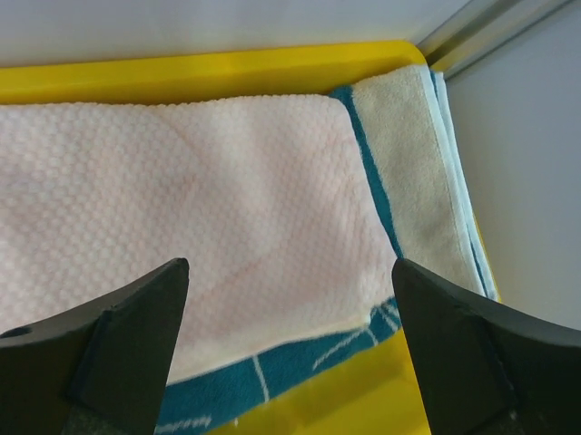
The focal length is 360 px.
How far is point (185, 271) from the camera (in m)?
0.146
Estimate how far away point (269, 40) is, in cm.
19.6
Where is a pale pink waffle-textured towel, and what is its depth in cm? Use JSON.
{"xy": [249, 188], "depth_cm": 20.7}
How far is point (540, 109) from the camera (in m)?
0.217
